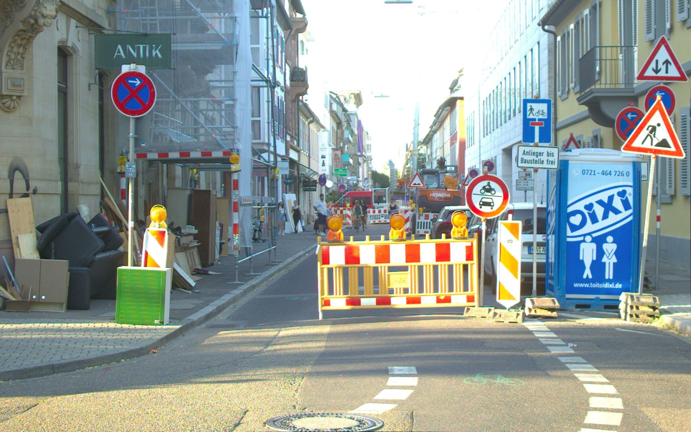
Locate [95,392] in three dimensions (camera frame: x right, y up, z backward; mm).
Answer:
(-2074, -1508, -10334)

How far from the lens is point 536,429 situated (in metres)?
8.38

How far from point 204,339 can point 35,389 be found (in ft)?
14.6

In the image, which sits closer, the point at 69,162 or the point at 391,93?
the point at 69,162

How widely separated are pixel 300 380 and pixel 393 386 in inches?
35.6

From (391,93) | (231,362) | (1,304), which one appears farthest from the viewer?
(391,93)

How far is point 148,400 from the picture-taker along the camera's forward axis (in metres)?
9.64

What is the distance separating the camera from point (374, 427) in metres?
8.31

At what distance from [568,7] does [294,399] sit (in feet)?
107

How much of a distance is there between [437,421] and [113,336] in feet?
20.7

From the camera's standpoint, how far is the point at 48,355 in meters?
12.1

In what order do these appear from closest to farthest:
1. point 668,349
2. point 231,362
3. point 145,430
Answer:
1. point 145,430
2. point 231,362
3. point 668,349

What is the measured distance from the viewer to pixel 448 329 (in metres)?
14.8

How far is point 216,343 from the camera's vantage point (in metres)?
14.0

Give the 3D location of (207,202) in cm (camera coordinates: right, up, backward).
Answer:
(-309, 20, -2814)

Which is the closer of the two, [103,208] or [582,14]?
[103,208]

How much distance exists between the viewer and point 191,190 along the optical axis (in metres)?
28.2

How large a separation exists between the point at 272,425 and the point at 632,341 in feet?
22.6

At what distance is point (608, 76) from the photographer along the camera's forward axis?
35.2m

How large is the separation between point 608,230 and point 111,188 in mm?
8854

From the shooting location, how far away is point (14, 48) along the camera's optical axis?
16.9m

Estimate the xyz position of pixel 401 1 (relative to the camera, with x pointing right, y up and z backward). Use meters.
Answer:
(1.89, 6.79, -40.02)

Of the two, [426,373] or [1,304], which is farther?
[1,304]
